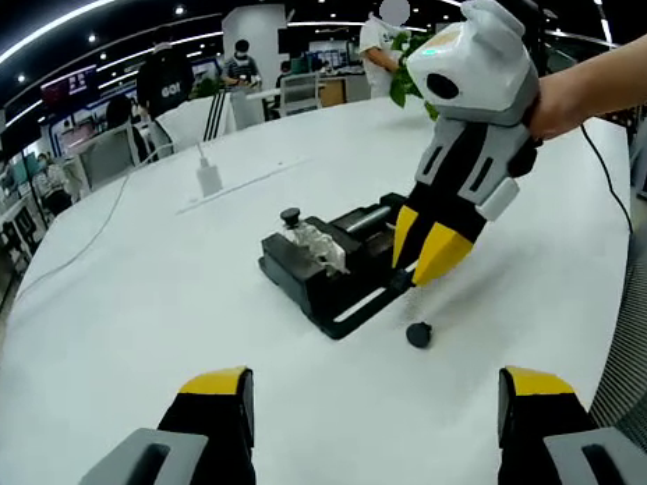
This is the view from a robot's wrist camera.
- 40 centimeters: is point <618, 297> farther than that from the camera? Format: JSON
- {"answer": false}
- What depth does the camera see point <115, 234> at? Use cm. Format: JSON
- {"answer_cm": 46.7}
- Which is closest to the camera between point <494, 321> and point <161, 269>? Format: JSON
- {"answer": "point <494, 321>"}
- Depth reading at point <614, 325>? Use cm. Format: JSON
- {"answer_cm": 15.5}
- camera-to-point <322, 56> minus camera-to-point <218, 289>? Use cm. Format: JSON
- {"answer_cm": 491.3}
